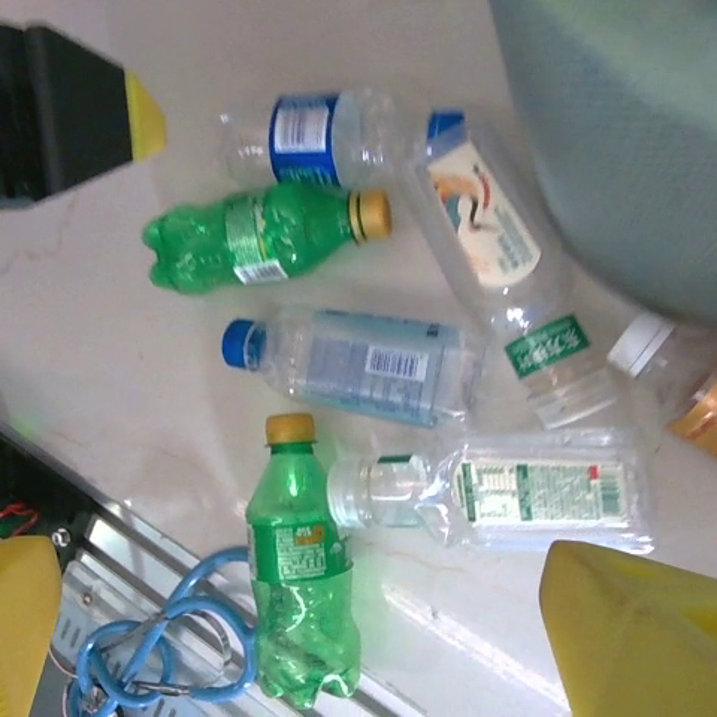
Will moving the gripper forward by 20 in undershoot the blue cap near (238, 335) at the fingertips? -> no
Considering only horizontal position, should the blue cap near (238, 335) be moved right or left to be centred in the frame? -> right
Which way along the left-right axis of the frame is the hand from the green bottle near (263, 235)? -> right
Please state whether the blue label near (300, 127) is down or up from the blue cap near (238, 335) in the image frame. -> up
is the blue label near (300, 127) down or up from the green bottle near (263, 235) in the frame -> up
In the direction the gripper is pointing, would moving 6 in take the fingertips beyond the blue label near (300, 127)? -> no
